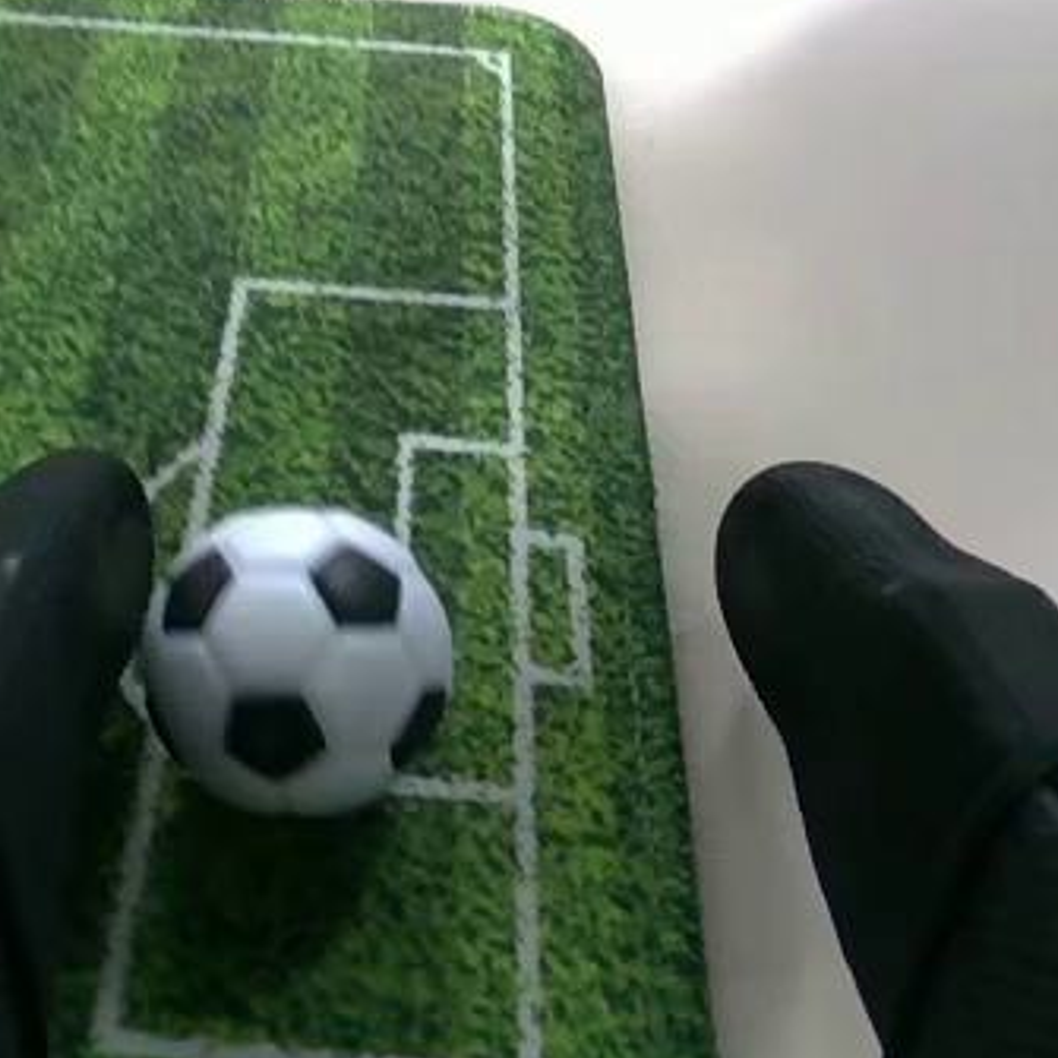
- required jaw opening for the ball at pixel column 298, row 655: 2.4 cm
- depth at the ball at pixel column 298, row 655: 9.0 cm
